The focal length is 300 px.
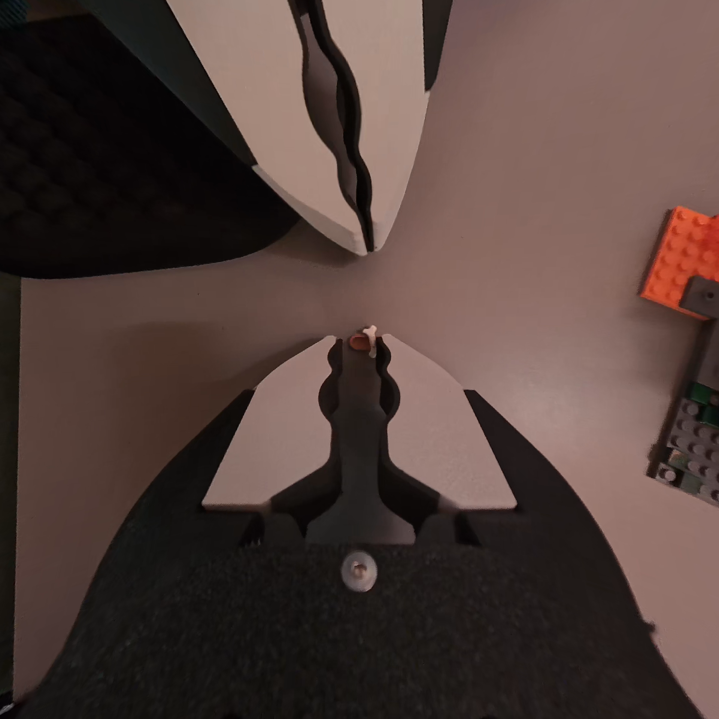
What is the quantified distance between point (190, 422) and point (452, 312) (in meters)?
0.142

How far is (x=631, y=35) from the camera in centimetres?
15.9

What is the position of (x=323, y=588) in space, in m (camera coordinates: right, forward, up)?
(-0.006, 0.047, -0.036)

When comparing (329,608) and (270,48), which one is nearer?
(329,608)

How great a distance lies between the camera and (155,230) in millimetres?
139

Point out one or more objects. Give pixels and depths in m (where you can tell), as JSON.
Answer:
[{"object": "table", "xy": [545, 194], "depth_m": 0.154}, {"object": "orange oval ring", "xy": [358, 342]}]

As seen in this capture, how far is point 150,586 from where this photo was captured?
0.167 ft

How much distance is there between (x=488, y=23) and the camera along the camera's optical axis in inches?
6.38

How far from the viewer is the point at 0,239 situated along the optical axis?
14.0 cm

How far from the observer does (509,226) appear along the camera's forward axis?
15.4 cm

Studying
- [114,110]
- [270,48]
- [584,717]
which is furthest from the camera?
[114,110]

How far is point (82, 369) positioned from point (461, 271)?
199 mm

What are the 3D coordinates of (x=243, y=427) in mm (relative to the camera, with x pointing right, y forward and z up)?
(-31, 82, -18)

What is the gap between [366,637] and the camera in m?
0.043

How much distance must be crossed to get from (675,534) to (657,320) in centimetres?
10.0

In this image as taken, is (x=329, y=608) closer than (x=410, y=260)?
Yes

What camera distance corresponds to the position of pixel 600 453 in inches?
5.66

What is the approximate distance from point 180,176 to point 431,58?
0.382 feet
